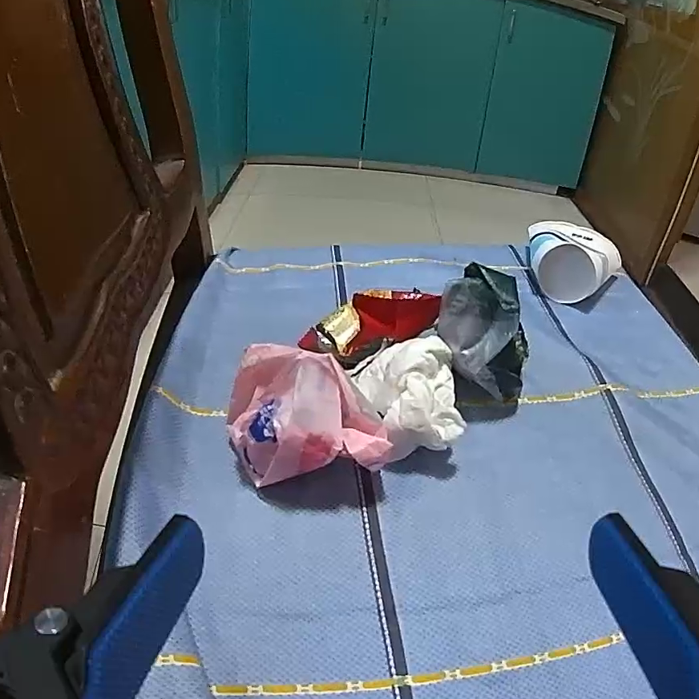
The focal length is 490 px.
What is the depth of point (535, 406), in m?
0.29
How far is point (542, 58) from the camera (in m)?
1.38
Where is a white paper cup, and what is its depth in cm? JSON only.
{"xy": [575, 262], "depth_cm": 36.1}
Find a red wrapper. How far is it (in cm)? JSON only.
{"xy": [384, 320], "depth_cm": 27.9}
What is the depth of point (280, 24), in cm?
127.2
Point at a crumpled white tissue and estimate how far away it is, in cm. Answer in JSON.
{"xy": [419, 389], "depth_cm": 23.8}
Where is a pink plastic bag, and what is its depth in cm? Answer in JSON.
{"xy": [294, 424], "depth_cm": 20.9}
